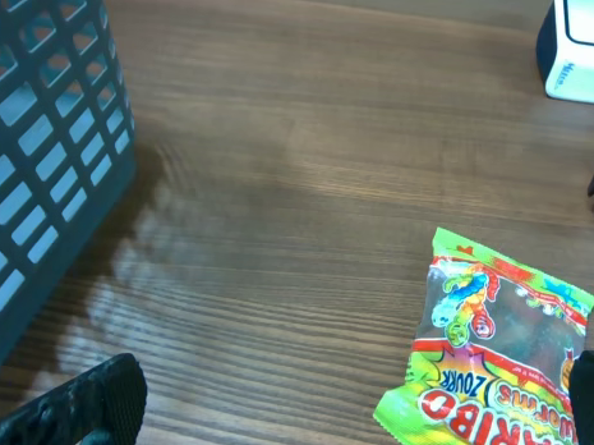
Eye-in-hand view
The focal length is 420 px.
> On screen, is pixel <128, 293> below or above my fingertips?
above
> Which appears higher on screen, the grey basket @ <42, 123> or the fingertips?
the grey basket @ <42, 123>
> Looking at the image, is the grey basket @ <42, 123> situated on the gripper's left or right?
left
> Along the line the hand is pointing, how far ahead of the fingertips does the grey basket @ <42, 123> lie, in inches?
about 7.0 in
